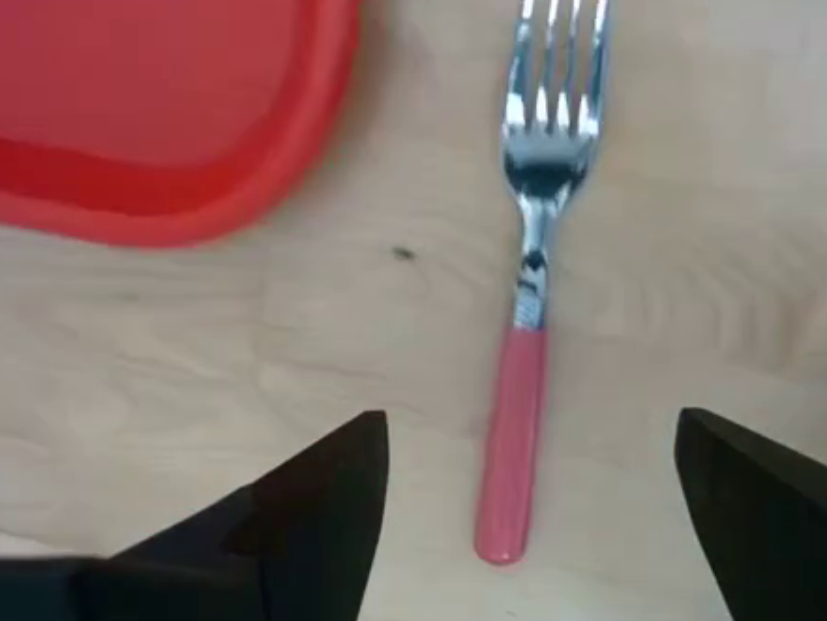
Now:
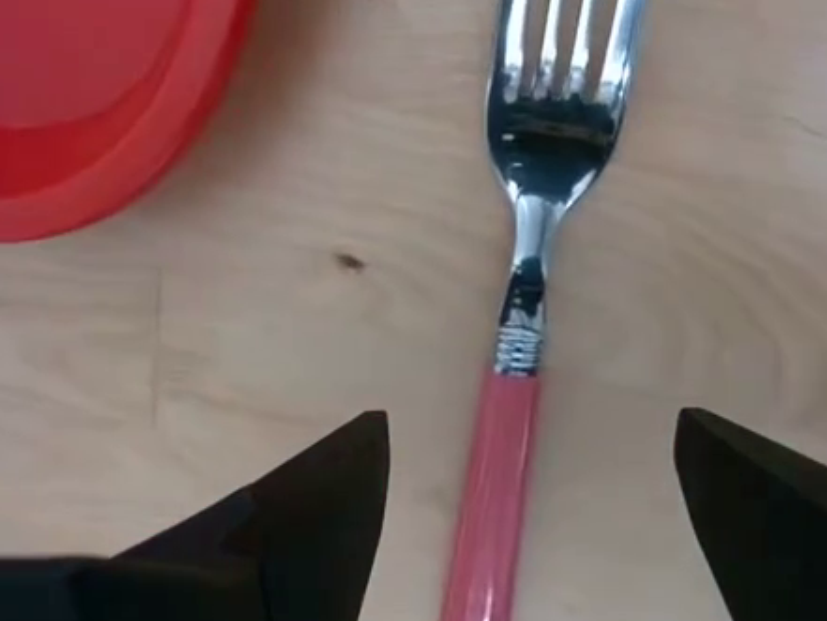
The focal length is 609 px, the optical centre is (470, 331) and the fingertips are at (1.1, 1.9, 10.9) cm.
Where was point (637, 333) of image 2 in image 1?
[614, 296]
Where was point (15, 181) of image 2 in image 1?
[173, 204]
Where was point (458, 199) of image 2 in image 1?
[483, 205]
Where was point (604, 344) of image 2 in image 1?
[592, 304]
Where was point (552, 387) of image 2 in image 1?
[554, 339]
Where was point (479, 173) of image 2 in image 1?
[497, 187]
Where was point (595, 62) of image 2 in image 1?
[575, 103]
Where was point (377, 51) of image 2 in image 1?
[423, 102]
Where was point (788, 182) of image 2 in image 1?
[715, 182]
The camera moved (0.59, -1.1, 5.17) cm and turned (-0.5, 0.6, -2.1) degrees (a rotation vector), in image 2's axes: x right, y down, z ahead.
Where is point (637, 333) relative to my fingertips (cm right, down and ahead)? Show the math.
In image 1: (614, 296)
Lens distortion: small
Corrected for the turn = (614, 296) rotated by (0.5, -0.6, 2.1) degrees = (609, 296)
Shift in y = 296 - 333 = -37 px
Pixels from centre = 296 - 331 = -35 px
Depth = (focal length * move down - pixels from centre * move ahead) / shift = (609 * (-1.1) - (-35) * 5.17) / (-37) = (-669.9 - (-180.95)) / (-37) = -488.95 / (-37) = 13.2 cm
Right of the camera = (x - centre x) * depth / focal length = (637 - 470) * 13.2 / 609 = 3.6 cm
Down from the camera = (y - centre y) * depth / focal length = (333 - 331) * 13.2 / 609 = 0.0 cm
Offset = (right, down, depth) - fingertips = (3.6, 0.0, 13.2) - (1.1, 1.9, 10.9) = (2.5, -1.9, 2.3) cm
Would the fingertips close on that exact spot? no
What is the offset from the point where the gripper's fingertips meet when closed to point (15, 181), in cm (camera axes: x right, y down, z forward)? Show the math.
In image 1: (173, 204)
Lens distortion: small
Corrected for the turn = (173, 204) rotated by (0.5, -0.6, 2.1) degrees = (169, 187)
Shift in x = 169 - 15 = 154 px
Pixels from centre = 169 - 470 = -301 px
Depth = (focal length * move right - pixels from centre * move ahead) / shift = (609 * 0.59 - (-301) * 5.17) / 154 = (359.31 - (-1556.17)) / 154 = 1915.48 / 154 = 12.4 cm
Right of the camera: about -9.4 cm
Down from the camera: about -3.1 cm
Offset = (right, down, depth) - fingertips = (-9.4, -3.1, 12.4) - (1.1, 1.9, 10.9) = (-10.5, -5.0, 1.5) cm
Would the fingertips close on that exact spot? no
